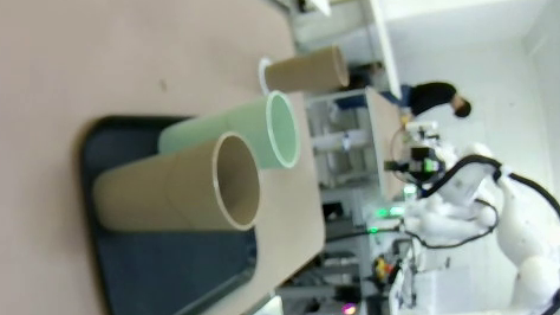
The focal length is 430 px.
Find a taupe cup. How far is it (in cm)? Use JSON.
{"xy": [203, 186], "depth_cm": 34.8}
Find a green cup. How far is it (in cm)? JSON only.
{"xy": [264, 121], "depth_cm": 44.7}
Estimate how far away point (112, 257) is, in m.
0.45
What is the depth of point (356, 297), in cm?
238.9
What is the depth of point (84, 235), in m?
0.42
